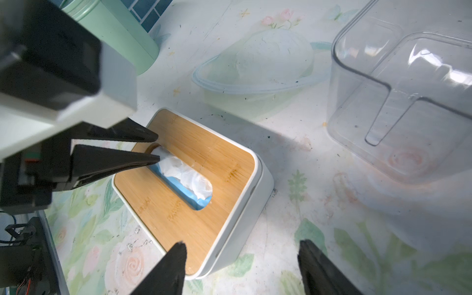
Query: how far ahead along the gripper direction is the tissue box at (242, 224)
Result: 5.6cm or so.
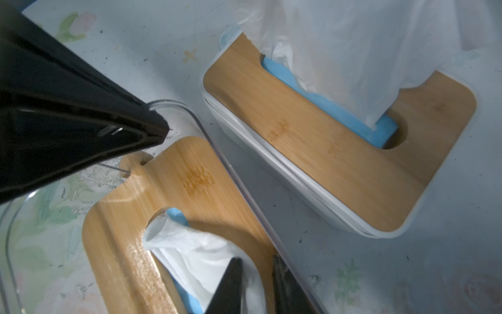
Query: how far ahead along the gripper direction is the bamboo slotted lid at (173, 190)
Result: 4.0cm or so.
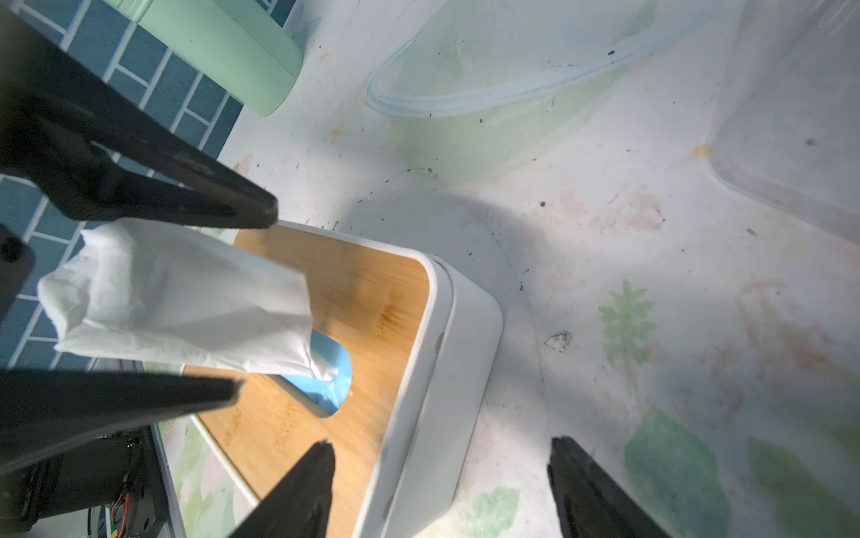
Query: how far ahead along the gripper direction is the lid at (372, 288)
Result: 4.9cm or so.
